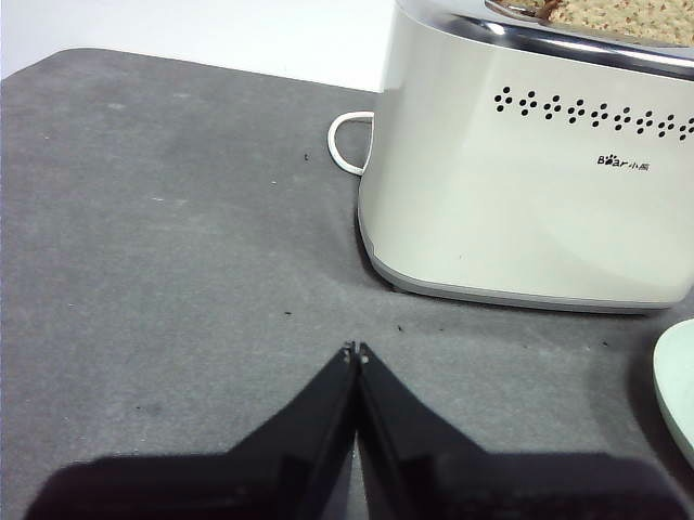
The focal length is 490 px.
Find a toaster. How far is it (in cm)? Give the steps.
Position in the image: (528, 178)
Endpoints: (518, 304), (549, 23)
Span in the image = sqrt((549 - 518)**2 + (304 - 23)**2) = 283 px
Physical span ~ 17.8 cm
Depth = focal length * physical span / span in the image = 490 * 17.8 / 283 = 30.8 cm
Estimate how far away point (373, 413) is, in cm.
9.4
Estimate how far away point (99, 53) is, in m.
0.682
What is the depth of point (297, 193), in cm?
44.9
